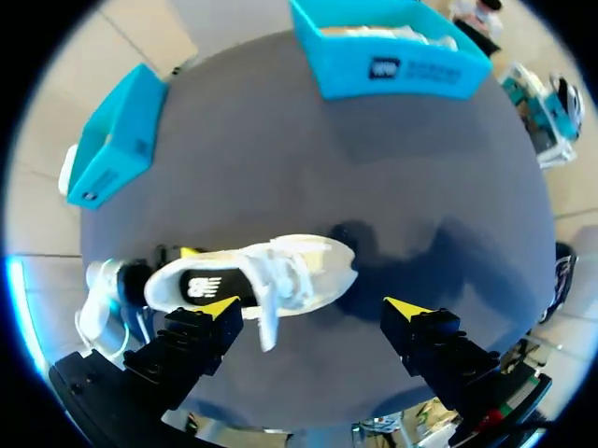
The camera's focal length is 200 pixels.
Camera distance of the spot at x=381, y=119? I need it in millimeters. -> 294 mm
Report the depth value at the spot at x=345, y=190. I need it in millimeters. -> 290 mm
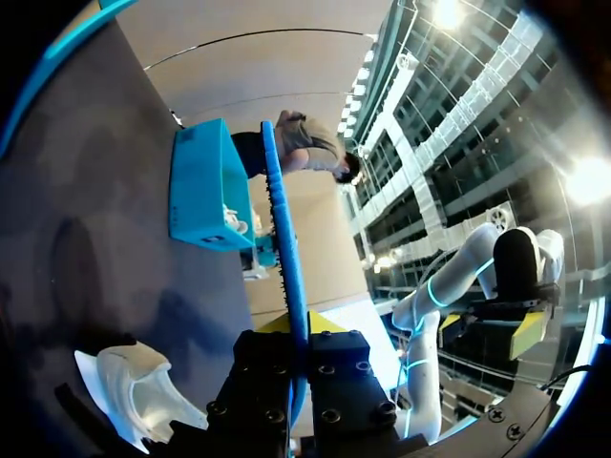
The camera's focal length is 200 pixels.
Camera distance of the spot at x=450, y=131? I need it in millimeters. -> 2724 mm
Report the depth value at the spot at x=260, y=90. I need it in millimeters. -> 1475 mm
